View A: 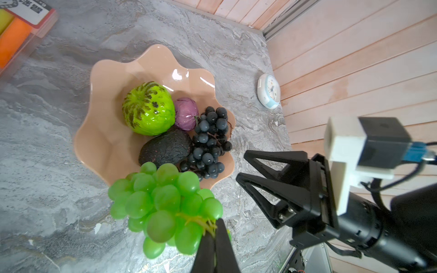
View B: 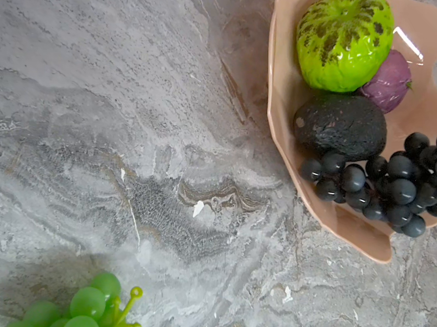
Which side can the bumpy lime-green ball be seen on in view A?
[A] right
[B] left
B

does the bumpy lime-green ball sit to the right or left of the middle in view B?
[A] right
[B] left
A

